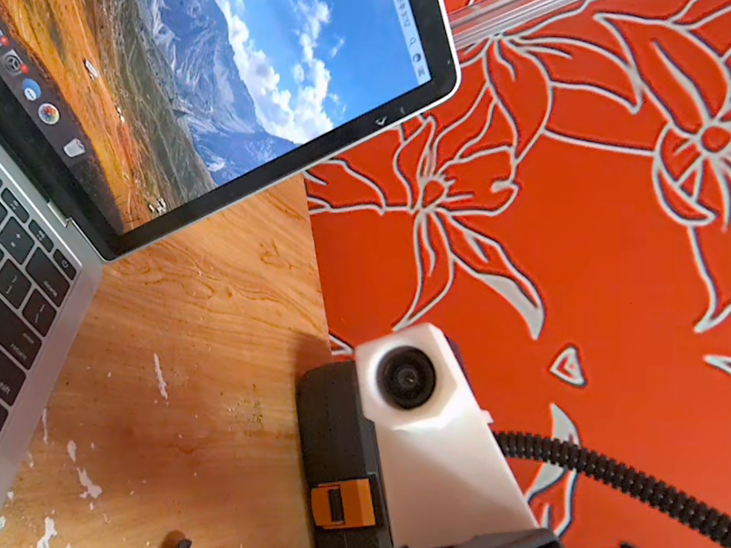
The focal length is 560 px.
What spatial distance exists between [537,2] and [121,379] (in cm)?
72.5

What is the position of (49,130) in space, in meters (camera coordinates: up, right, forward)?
(0.066, -0.152, 0.247)

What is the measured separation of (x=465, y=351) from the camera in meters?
0.76

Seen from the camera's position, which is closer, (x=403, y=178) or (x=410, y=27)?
(x=410, y=27)

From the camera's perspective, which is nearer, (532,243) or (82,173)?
(82,173)

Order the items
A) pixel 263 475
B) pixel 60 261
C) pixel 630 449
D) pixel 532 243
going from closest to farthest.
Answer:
1. pixel 60 261
2. pixel 263 475
3. pixel 630 449
4. pixel 532 243

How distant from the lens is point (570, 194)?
0.77 meters

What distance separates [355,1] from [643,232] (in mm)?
584

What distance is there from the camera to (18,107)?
0.779 feet

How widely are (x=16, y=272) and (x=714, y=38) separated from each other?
2.609ft

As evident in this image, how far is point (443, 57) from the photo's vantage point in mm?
274

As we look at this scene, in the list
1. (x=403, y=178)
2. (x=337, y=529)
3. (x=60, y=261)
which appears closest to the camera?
(x=60, y=261)

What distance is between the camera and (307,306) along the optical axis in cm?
66.2

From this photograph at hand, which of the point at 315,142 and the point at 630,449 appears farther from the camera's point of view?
the point at 630,449

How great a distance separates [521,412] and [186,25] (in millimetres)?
614

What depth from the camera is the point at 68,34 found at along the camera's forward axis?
0.23m

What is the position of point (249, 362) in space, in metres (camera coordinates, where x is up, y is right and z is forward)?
(-0.071, -0.101, 0.476)

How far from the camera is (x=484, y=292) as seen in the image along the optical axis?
773 millimetres

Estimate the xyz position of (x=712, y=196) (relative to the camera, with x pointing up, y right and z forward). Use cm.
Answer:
(7.8, 36.1, 73.0)

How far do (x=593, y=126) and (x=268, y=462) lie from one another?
22.20 inches

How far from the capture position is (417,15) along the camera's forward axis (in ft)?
0.85

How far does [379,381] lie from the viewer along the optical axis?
0.699 ft

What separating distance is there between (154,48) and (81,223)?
0.10 metres
